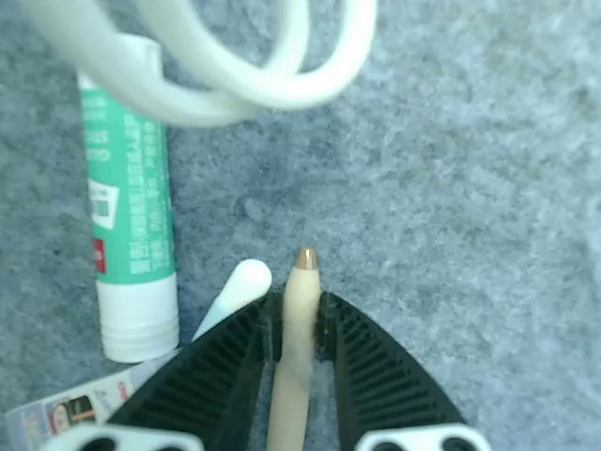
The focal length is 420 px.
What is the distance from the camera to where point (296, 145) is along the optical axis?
116mm

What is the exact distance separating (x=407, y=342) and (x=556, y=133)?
69 mm

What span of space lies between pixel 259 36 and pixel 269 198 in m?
0.043

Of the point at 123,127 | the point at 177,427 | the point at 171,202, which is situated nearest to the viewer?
the point at 177,427

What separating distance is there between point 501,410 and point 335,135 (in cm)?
9.3

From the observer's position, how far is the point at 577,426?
12.3cm

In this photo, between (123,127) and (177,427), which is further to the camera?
(123,127)

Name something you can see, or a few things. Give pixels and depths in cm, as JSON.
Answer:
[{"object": "beige pen", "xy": [299, 272], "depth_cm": 11.7}, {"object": "white pen", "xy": [239, 283], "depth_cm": 11.6}, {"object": "green glue stick", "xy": [127, 216], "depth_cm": 10.4}, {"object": "grey carpet", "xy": [470, 188], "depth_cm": 11.4}]

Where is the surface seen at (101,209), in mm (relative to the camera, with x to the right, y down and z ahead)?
(-52, -4, 105)

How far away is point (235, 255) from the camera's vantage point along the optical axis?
12.3cm

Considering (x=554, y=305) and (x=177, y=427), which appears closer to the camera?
(x=177, y=427)

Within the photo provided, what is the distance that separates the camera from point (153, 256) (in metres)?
0.109

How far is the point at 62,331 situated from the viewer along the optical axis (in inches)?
5.19

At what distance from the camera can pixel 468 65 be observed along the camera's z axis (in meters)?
0.110

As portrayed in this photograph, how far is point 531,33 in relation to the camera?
0.107 m

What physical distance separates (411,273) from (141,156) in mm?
78

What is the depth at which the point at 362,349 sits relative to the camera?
3.92 inches

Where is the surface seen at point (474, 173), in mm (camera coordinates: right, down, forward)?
(44, -14, 114)
